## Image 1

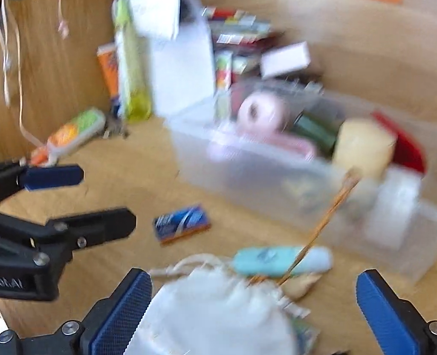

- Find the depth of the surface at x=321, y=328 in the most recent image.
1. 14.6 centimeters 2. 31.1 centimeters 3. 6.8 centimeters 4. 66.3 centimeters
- 1. 14.6 centimeters
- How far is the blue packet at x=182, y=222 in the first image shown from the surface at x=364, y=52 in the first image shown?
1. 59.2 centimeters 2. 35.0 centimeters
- 2. 35.0 centimeters
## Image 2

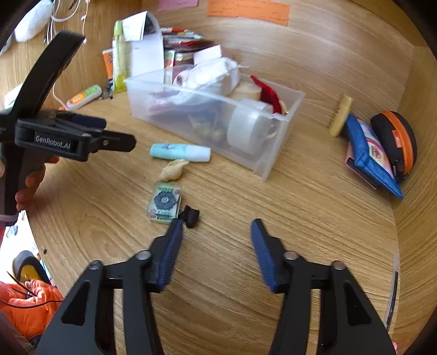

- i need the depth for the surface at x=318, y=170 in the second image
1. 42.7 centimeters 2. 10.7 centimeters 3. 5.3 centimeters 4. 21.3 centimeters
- 4. 21.3 centimeters
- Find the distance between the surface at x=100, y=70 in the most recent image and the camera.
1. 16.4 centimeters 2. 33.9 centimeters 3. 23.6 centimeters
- 2. 33.9 centimeters
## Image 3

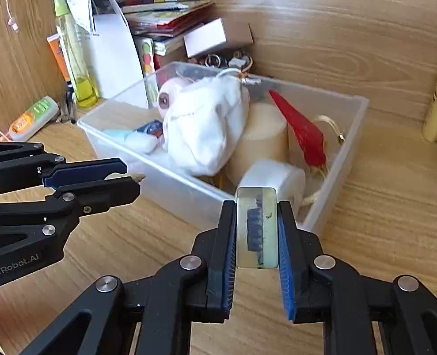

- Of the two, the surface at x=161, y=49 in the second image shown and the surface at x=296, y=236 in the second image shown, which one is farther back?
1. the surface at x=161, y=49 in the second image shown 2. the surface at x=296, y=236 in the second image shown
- 1. the surface at x=161, y=49 in the second image shown
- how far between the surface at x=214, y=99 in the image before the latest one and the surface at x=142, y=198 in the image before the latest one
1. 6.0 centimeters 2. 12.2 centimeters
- 2. 12.2 centimeters
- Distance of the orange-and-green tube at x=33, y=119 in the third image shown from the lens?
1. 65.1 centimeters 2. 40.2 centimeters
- 2. 40.2 centimeters
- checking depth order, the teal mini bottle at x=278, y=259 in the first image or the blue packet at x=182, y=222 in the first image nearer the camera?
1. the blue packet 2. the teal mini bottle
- 2. the teal mini bottle
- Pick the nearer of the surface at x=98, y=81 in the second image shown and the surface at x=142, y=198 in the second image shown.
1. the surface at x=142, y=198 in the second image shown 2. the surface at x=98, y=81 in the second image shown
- 1. the surface at x=142, y=198 in the second image shown
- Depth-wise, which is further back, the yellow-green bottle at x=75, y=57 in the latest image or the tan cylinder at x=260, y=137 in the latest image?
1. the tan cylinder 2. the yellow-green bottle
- 2. the yellow-green bottle
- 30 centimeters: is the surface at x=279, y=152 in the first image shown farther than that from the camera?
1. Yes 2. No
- 2. No
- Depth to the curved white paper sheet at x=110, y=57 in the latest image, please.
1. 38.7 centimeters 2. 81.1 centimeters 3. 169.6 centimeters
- 1. 38.7 centimeters
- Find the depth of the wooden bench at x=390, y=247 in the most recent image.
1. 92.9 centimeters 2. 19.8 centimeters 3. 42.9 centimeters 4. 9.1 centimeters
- 2. 19.8 centimeters
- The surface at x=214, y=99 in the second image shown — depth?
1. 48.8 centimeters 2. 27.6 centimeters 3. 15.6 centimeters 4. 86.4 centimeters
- 3. 15.6 centimeters
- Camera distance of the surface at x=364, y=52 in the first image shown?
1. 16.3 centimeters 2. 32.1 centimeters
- 2. 32.1 centimeters
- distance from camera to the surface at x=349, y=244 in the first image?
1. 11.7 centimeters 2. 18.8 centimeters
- 2. 18.8 centimeters
